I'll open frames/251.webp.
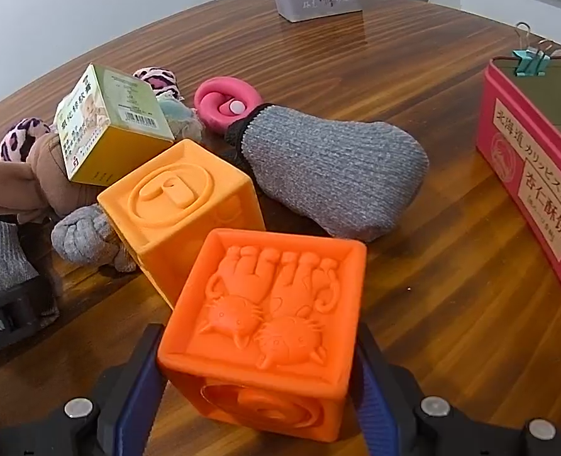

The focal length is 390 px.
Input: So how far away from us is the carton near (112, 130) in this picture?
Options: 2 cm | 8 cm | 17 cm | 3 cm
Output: 17 cm
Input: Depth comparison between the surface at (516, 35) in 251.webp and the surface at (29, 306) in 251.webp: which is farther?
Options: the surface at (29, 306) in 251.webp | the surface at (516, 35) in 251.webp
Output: the surface at (516, 35) in 251.webp
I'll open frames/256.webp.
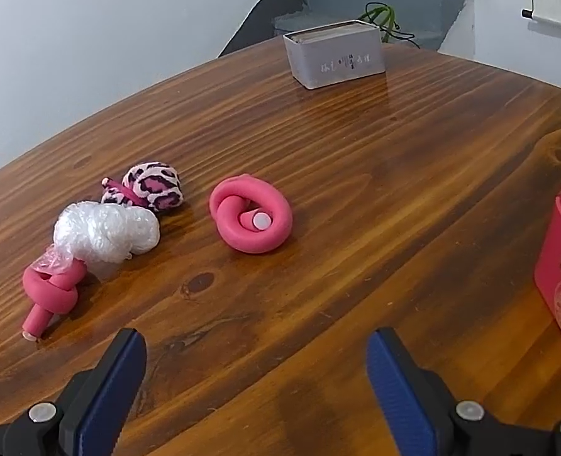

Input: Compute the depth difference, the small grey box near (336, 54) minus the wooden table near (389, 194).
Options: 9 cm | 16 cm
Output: 16 cm
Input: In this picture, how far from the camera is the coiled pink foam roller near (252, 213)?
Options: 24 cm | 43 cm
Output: 24 cm
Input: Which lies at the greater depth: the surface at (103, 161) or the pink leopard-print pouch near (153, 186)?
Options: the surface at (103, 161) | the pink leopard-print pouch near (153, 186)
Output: the surface at (103, 161)
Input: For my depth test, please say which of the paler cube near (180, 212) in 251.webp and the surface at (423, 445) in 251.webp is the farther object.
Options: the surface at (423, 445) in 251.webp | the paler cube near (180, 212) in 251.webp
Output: the paler cube near (180, 212) in 251.webp
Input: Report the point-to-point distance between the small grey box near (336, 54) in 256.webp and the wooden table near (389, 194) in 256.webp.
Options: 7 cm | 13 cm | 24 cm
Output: 24 cm
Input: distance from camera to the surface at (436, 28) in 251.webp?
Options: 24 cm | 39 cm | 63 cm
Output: 39 cm
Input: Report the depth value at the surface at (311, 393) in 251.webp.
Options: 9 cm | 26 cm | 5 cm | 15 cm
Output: 9 cm
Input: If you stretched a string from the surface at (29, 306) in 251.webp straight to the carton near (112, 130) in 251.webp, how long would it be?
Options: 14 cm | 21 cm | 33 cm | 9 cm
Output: 9 cm
